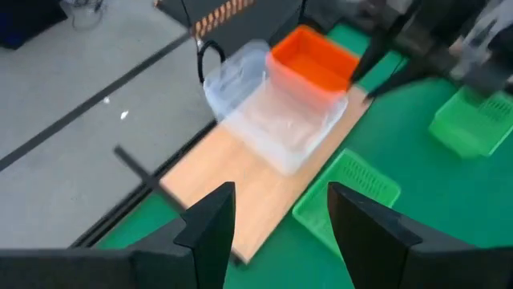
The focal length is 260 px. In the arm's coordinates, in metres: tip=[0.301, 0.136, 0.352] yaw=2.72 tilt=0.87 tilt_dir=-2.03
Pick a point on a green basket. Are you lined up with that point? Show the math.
Green basket: at (349, 172)
Going straight down, the gripper lands at: (256, 269)
Gap right in the picture ~ 0.169 m
Gap up in the picture ~ 0.158 m
Picture right, in the arm's axes = (cos(yaw), sin(yaw)) = (cos(2.72), sin(2.72)) = (-0.912, 0.409)
Picture up, in the arm's axes = (-sin(yaw), cos(yaw)) = (-0.409, -0.912)
Move = gap right * picture right + gap up * picture up = 0.169 * (-0.912, 0.409) + 0.158 * (-0.409, -0.912) = (-0.219, -0.075) m
New position = tip + move = (0.301, 0.136) + (-0.219, -0.075) = (0.082, 0.061) m
Length of the move = sqrt((-0.219)**2 + (-0.075)**2) = 0.231 m
Lined up (within 0.02 m)? 0.231 >= 0.02, so no
